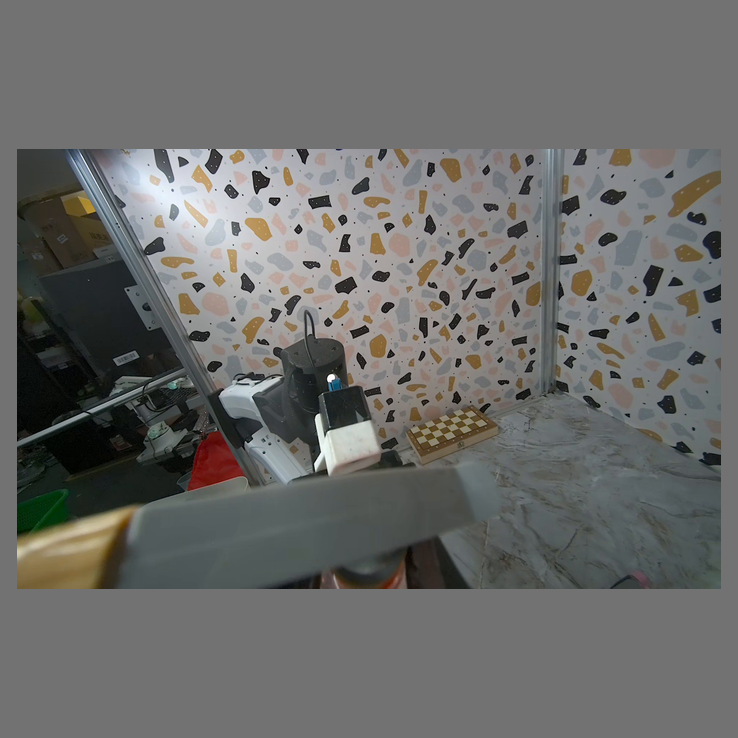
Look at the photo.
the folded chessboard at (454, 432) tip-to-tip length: 9.6 in
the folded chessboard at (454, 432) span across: 4.5 in
